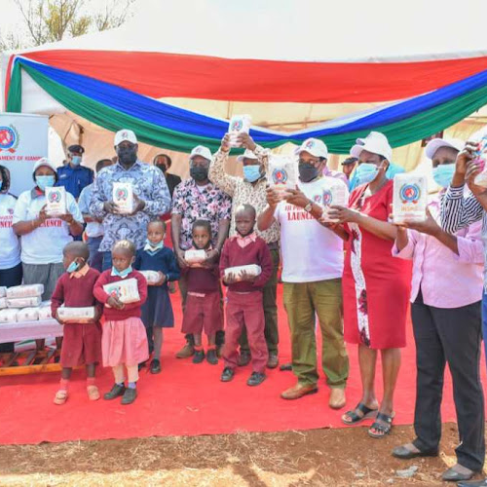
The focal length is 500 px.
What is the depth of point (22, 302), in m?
4.637
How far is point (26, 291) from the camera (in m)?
4.645
